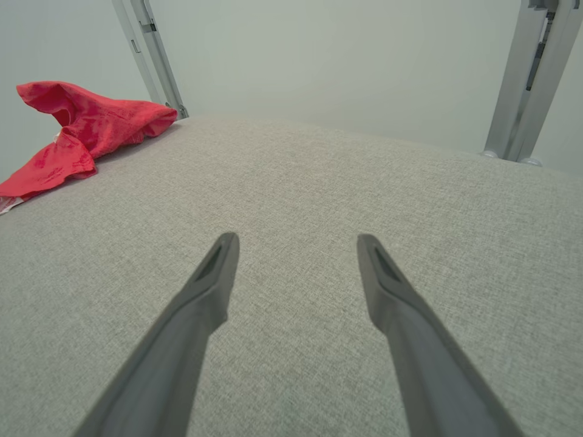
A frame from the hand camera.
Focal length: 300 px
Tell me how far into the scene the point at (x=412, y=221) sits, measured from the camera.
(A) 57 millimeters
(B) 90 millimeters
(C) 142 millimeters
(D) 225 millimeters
D
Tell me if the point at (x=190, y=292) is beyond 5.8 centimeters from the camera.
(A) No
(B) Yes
B
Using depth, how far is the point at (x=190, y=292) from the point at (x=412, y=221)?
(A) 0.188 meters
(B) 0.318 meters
A
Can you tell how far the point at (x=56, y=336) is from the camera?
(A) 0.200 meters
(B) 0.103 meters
A
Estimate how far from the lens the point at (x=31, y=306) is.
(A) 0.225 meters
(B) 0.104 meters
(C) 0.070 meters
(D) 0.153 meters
A
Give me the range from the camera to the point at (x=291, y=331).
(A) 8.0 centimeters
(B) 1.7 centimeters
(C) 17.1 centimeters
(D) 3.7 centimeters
C
